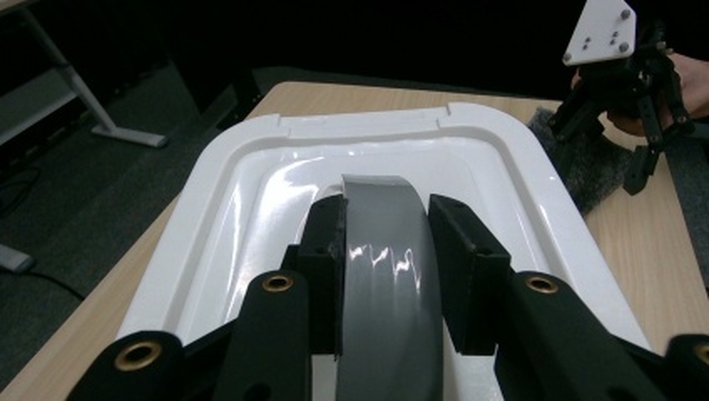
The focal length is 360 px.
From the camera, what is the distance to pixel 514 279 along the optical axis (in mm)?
71

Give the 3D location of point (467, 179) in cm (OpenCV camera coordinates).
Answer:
(5.0, -0.9, 16.1)

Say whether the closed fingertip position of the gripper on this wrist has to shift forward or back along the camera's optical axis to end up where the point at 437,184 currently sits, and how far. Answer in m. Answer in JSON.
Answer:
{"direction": "forward", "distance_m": 0.046}

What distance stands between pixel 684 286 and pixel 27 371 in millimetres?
632

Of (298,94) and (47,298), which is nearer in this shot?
(298,94)

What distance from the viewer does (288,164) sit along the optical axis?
17.8 cm

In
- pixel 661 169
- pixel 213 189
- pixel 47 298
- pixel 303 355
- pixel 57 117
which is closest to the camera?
pixel 303 355

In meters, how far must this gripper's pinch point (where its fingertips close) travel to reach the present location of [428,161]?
0.067

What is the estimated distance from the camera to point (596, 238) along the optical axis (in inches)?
14.82

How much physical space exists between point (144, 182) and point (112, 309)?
4.608 feet

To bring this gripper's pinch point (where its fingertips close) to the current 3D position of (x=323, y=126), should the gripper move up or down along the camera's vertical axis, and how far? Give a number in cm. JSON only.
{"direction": "up", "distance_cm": 4.6}

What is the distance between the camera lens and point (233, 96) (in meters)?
2.014

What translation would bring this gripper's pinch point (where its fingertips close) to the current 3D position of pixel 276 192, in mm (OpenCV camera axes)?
(-46, -11, 55)

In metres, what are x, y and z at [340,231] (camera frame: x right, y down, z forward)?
(-0.003, 0.007, 0.087)

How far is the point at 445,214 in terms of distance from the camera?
0.090 meters

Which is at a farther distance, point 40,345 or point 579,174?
point 40,345

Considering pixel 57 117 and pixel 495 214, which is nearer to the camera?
pixel 495 214

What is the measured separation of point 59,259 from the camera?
4.493 feet

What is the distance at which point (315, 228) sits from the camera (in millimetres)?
85

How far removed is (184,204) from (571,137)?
36.5 cm

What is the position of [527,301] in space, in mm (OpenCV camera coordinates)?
(31, 18, 64)

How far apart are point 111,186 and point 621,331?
1925 mm

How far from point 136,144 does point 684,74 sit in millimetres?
2058

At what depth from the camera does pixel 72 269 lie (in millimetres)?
1328

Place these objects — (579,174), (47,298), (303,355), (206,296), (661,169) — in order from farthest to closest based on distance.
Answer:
(47,298)
(661,169)
(579,174)
(206,296)
(303,355)

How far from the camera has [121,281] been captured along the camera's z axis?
0.416m

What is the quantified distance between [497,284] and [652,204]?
0.440 metres
